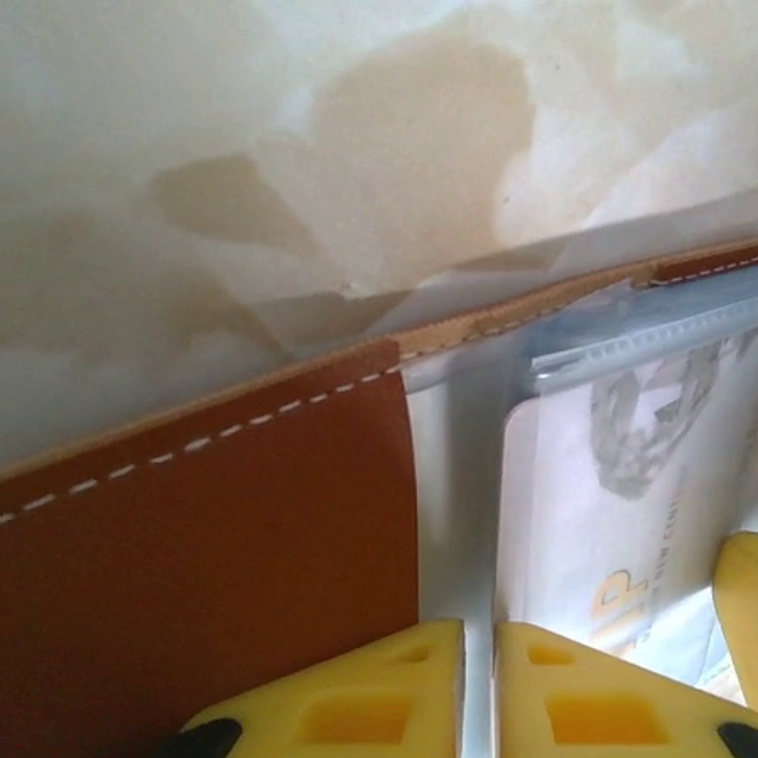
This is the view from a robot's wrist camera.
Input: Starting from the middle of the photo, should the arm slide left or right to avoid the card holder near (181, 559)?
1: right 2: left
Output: 1
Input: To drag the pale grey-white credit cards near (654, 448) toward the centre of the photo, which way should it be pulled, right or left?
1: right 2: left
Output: 2
